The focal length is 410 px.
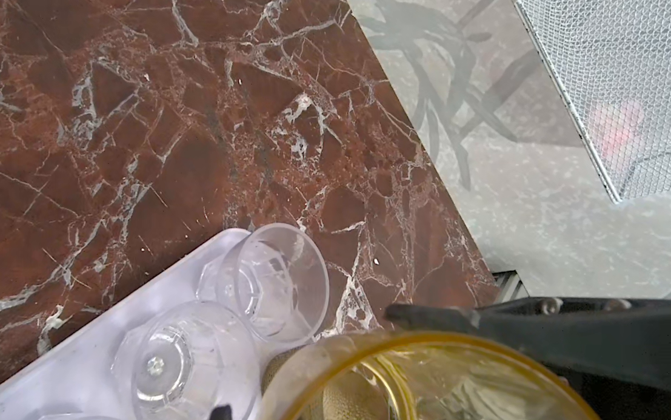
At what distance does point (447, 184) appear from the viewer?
0.705 m

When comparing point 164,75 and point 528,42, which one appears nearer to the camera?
point 164,75

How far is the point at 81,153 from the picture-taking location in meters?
0.302

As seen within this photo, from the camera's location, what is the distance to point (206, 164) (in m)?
0.378

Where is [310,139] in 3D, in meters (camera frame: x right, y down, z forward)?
(-0.033, -0.077, 0.478)

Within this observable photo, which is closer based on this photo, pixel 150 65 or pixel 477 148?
pixel 150 65

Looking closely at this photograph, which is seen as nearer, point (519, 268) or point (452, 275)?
point (452, 275)

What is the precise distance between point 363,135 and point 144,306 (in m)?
0.340

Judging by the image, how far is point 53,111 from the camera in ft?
0.962

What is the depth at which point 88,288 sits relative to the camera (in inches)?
11.24

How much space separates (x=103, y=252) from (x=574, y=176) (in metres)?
0.585

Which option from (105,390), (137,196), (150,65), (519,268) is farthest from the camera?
(519,268)

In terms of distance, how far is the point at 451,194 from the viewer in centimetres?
71.0

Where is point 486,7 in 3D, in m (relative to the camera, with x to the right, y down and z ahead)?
(0.189, -0.246, 0.564)

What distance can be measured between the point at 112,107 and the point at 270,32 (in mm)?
218

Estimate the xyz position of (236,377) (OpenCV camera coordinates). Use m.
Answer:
(-0.088, 0.136, 0.348)

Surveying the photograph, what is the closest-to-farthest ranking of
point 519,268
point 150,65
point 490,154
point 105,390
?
point 105,390, point 150,65, point 490,154, point 519,268

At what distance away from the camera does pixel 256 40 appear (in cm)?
45.5

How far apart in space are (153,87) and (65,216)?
0.138 m

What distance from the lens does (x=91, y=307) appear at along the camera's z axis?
28.5cm

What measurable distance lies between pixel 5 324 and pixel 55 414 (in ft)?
0.220

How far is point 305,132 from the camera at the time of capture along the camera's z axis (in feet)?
1.560

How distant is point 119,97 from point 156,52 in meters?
0.062
